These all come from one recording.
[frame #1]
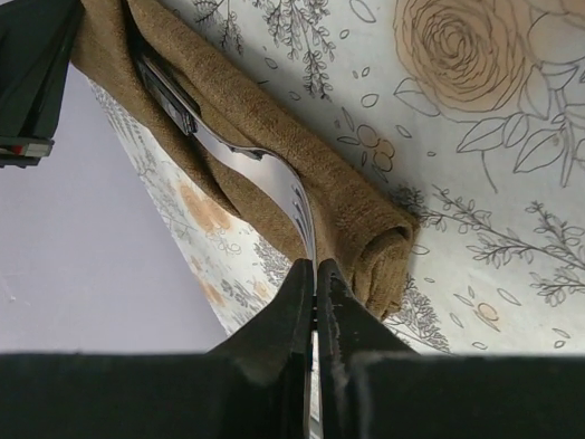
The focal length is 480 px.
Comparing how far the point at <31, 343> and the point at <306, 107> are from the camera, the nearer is the point at <306, 107>.
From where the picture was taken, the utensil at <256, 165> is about 0.185 m away.
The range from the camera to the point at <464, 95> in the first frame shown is 0.120 m.
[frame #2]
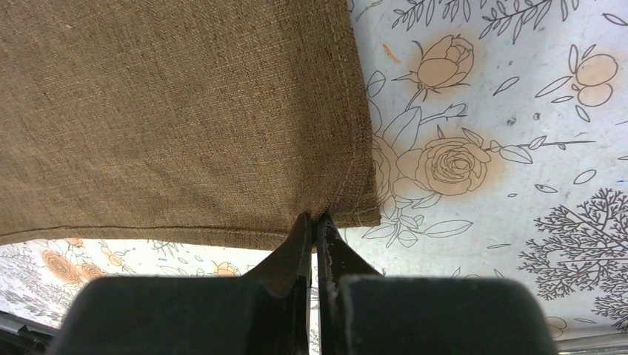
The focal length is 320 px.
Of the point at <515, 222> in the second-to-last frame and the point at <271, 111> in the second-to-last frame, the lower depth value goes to the point at <515, 222> in the second-to-last frame.
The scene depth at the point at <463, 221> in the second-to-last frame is 0.146 m.
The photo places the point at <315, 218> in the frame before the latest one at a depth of 0.168 m.
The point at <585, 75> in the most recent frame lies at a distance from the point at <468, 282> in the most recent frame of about 0.105 m.
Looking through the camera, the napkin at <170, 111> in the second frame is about 0.157 m away.
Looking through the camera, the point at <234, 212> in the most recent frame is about 0.177 m away.
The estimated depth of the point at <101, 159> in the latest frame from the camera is 0.189 m.
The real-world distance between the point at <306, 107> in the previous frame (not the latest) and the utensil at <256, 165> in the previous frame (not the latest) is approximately 0.029 m.
